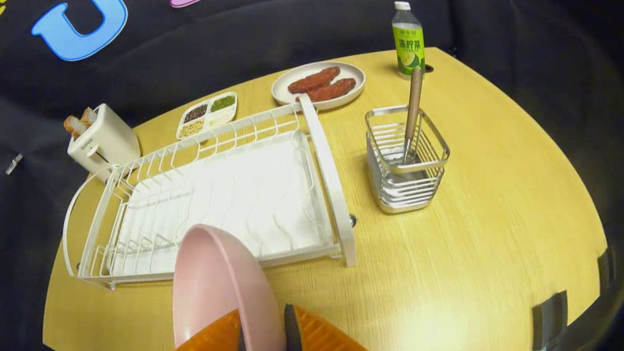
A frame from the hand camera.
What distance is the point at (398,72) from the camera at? Roughly 55.1 centimetres.
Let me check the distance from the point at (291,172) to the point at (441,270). ~27.4 centimetres
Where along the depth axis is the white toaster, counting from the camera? Its depth is about 42.7 centimetres.
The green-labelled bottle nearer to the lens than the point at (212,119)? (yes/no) yes
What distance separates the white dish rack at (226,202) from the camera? It's 40.3 centimetres away.
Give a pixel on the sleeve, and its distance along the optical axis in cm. I don't see any sleeve in this image.
